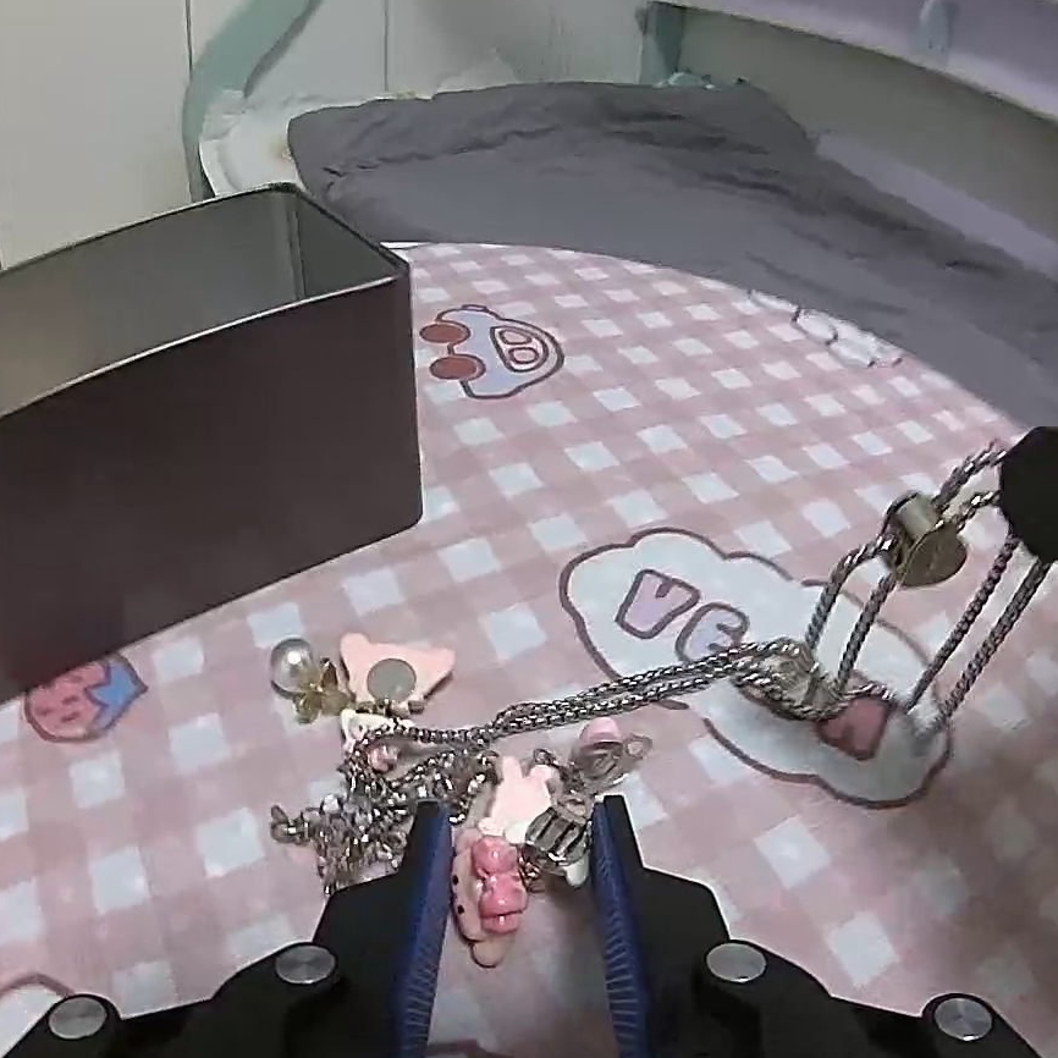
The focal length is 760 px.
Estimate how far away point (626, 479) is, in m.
0.20
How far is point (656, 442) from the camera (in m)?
0.21
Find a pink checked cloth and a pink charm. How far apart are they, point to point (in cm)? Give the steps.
Pink checked cloth: at (111, 792), depth ≈ 13.4 cm
Pink charm: at (390, 676), depth ≈ 15.2 cm
Gap across the image ≈ 6.0 cm
Depth gap = 15.2 − 13.4 = 1.8 cm
Straight-line distance = √(gap across the image² + depth gap²) = √(6.0² + 1.8²) = 6.3 cm
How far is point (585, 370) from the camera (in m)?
0.24
